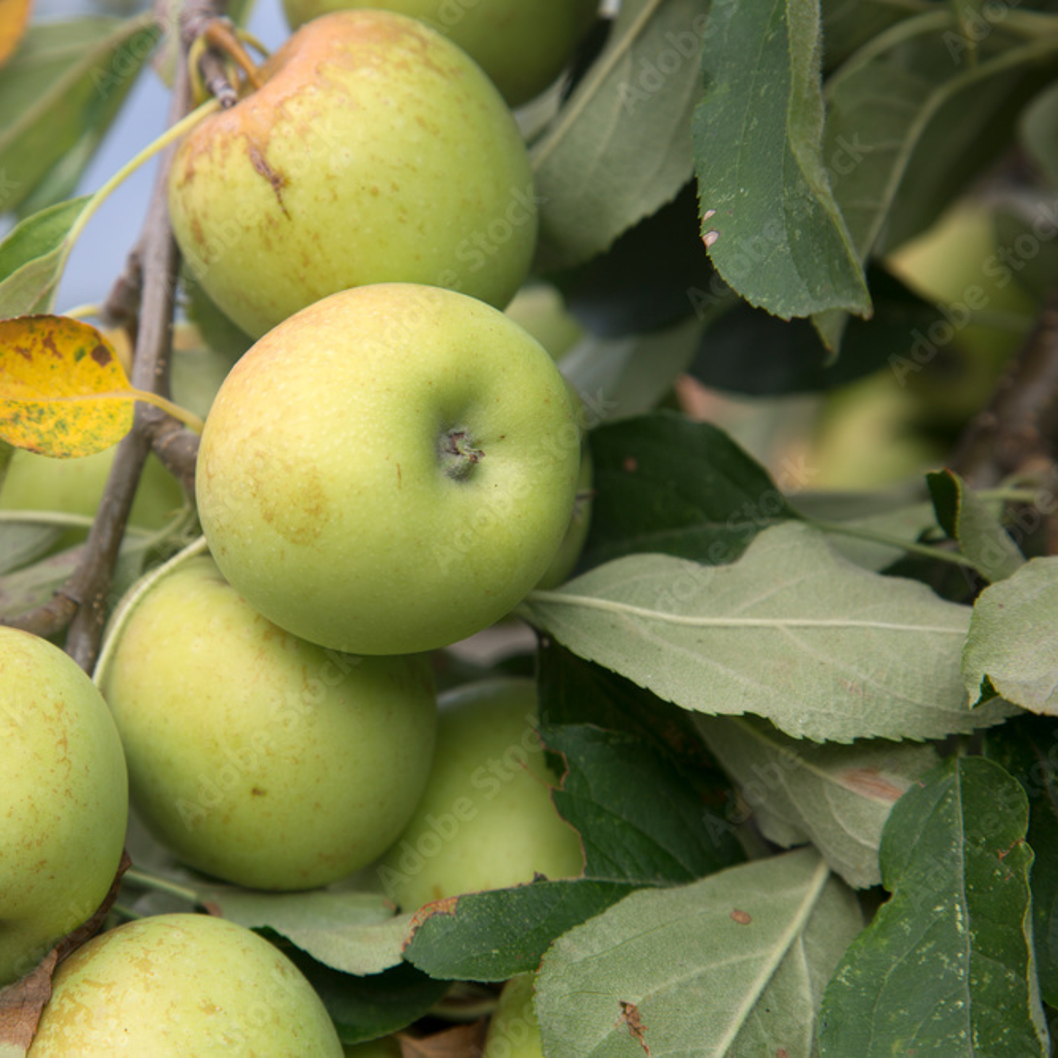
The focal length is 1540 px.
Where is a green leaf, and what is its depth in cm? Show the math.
Position in the image: (776, 638)
Edge pixels: (529, 600), (1004, 709)
Apparent size = √((1004 − 529)² + (709 − 600)²) = 487 px
True size ≈ 9.3 cm
Depth = focal length × true size ÷ apparent size = 1540 × 9.3 ÷ 487 = 29.4 cm
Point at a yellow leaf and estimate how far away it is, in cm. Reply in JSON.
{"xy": [32, 386], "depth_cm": 28.6}
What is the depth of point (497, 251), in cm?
30.9
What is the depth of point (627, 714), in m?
0.321
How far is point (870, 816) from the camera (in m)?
0.282
